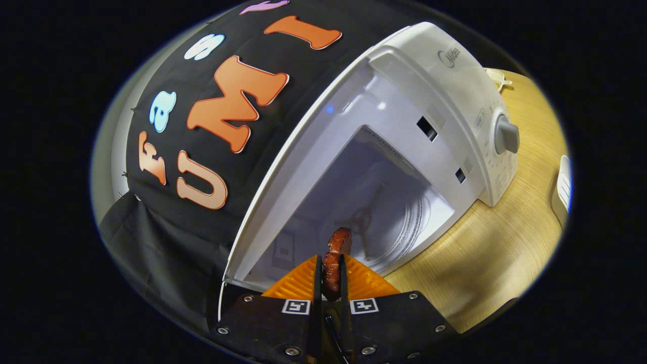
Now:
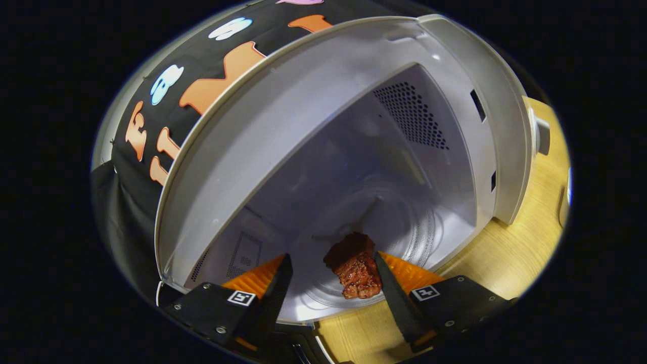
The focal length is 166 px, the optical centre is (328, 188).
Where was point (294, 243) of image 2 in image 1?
[321, 229]
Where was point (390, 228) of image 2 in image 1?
[391, 212]
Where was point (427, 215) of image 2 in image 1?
[419, 198]
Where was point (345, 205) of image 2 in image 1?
[357, 194]
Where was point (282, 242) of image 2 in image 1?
[312, 230]
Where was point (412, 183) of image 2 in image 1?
[405, 173]
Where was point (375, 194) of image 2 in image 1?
[379, 184]
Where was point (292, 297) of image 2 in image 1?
hidden
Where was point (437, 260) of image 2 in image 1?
[426, 236]
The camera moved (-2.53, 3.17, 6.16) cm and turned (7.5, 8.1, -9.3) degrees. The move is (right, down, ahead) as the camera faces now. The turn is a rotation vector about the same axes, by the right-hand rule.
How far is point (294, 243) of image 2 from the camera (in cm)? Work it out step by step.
Match in image 1: (321, 229)
Lens distortion: too large to triangulate
Depth by eye ≈ 31.2 cm
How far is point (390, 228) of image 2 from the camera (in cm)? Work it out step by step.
Match in image 1: (391, 212)
Lens distortion: too large to triangulate
Depth by eye ≈ 20.1 cm
